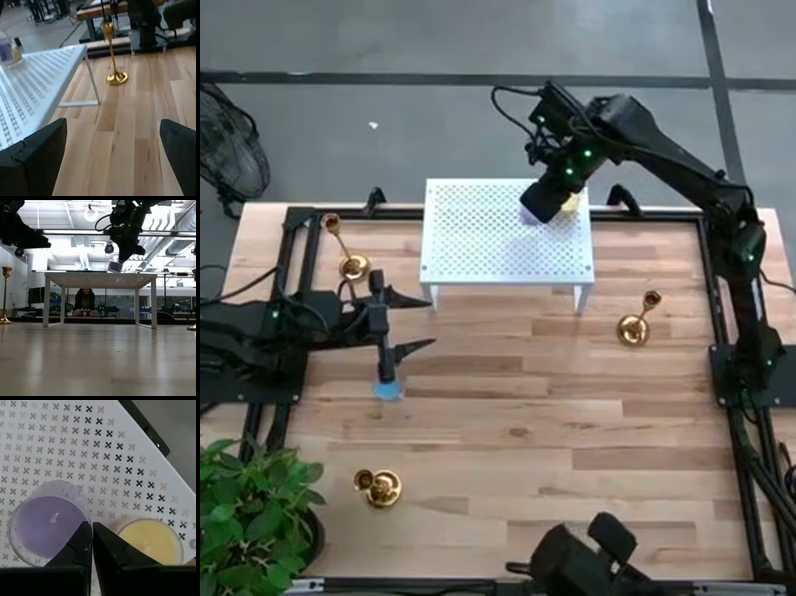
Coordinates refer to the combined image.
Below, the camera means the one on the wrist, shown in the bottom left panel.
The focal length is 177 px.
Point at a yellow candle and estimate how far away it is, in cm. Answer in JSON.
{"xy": [151, 543], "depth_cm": 12.8}
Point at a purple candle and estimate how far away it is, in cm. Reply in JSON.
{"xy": [49, 528], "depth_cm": 11.1}
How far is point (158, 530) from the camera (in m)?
0.129
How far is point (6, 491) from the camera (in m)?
0.177
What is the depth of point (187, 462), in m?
1.117
